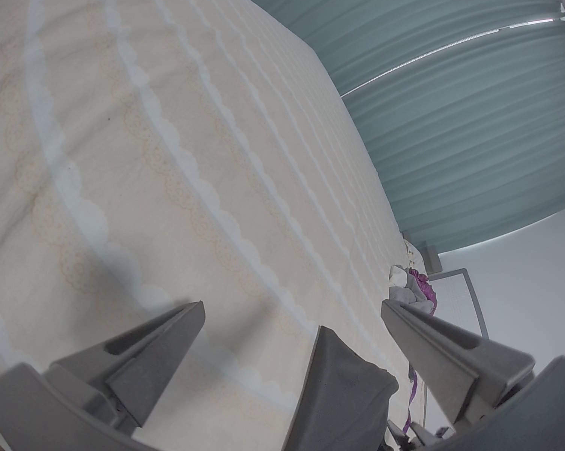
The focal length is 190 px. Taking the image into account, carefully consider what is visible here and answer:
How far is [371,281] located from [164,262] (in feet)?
1.34

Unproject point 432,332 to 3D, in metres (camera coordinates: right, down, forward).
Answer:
(0.053, 0.040, 0.054)

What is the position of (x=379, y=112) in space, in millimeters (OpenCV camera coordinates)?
(719, -835, 1201)

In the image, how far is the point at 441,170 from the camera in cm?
121.2

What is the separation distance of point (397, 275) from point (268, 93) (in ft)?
2.00

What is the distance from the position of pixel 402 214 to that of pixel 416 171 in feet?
1.37

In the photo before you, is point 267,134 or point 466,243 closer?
point 267,134

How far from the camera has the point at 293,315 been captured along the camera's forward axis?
0.18 meters

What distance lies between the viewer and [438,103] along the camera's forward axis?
0.97m

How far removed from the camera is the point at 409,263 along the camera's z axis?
3.886 ft

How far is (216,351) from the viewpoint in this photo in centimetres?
11.3

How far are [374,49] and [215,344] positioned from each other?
5.600 ft

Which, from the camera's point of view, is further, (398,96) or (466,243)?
(466,243)

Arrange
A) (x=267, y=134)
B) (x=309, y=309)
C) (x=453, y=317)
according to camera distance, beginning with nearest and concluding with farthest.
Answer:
(x=309, y=309) → (x=267, y=134) → (x=453, y=317)

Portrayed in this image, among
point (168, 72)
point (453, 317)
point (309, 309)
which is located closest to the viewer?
point (168, 72)

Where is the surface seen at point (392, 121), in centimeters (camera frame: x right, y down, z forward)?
(81.9, -76.5, 119.6)

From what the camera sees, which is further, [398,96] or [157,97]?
[398,96]

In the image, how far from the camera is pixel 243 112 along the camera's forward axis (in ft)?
0.66

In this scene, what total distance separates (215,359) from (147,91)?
0.20 meters

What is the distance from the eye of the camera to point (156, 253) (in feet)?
0.34

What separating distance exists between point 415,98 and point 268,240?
157.4 centimetres

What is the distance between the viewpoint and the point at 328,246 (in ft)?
0.91

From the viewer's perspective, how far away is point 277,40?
40.6 centimetres
